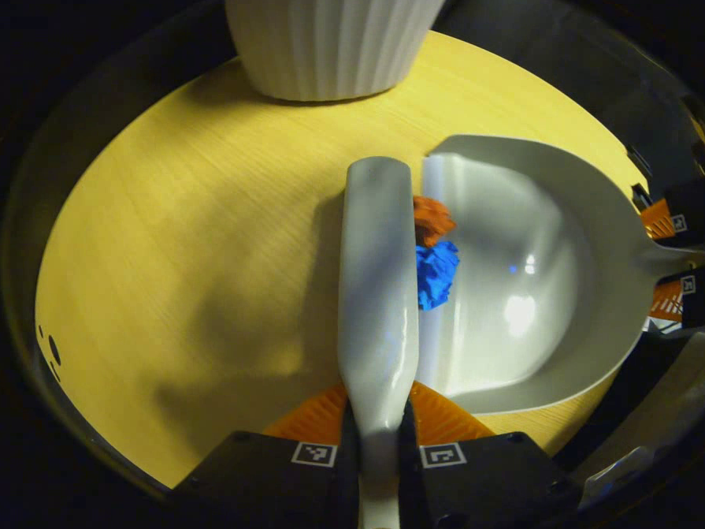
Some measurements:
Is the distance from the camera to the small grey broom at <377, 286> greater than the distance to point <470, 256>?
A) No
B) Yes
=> A)
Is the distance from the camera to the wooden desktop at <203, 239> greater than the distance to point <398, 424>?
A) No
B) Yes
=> B)
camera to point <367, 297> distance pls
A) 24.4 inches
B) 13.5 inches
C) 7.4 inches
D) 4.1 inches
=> D)
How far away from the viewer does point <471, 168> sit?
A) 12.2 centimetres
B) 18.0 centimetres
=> B)
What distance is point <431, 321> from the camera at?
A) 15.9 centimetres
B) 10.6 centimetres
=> A)
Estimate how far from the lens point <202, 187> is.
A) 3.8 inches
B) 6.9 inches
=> B)
